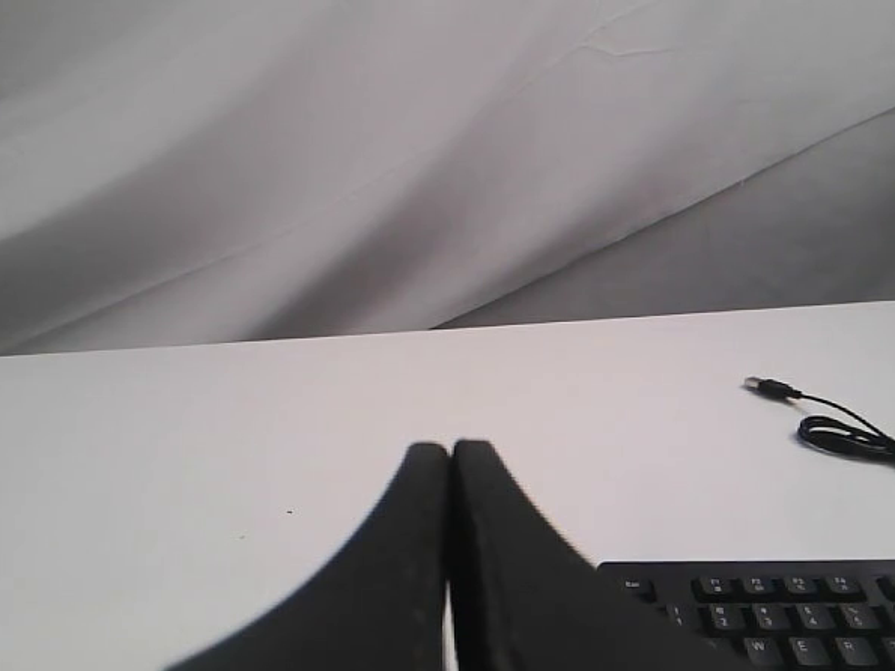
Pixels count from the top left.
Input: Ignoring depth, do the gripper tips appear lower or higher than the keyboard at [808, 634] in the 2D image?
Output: higher
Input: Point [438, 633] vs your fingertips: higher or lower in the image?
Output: lower
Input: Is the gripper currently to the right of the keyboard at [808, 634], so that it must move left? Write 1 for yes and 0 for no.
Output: 0
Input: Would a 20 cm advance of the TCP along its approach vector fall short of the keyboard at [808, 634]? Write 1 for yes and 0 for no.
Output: 0
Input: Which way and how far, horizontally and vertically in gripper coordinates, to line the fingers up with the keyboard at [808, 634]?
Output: right 13.8 cm, then down 13.8 cm
